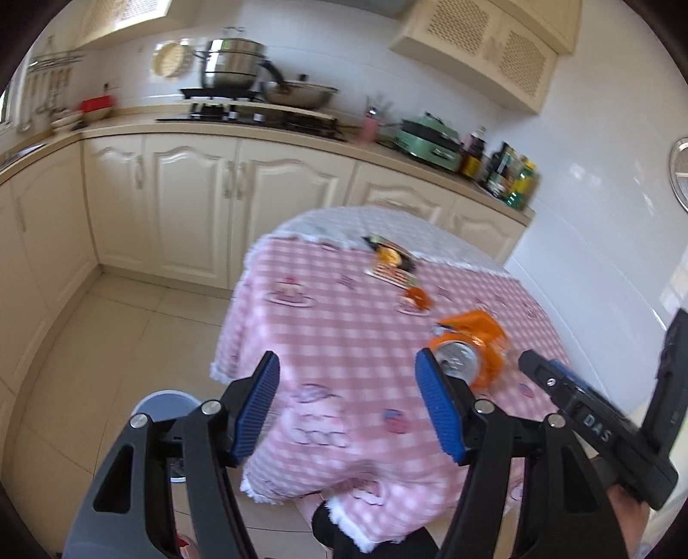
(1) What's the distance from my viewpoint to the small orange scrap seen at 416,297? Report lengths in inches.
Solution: Looks like 13.9 in.
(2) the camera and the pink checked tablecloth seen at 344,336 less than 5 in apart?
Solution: Nope.
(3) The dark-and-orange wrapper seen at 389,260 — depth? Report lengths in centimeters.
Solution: Somewhere near 40.0 cm.
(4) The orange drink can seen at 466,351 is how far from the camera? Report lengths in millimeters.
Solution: I'd estimate 229 mm.
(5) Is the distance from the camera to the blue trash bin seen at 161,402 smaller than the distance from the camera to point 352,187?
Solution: Yep.
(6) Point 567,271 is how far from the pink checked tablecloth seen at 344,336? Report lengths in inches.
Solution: My estimate is 39.5 in.
